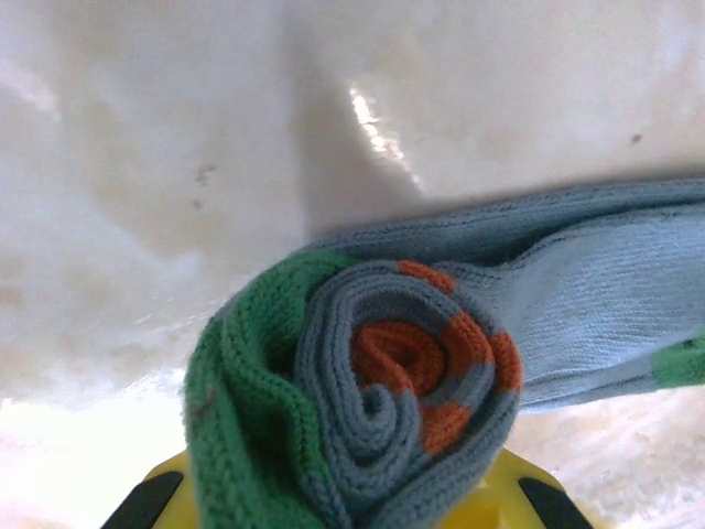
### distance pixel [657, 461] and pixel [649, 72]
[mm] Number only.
264

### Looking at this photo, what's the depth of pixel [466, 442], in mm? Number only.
69

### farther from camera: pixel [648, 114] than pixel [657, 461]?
no

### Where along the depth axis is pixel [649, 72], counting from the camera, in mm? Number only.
73

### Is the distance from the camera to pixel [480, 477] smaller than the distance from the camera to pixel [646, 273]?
yes

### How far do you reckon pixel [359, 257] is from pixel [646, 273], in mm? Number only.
68

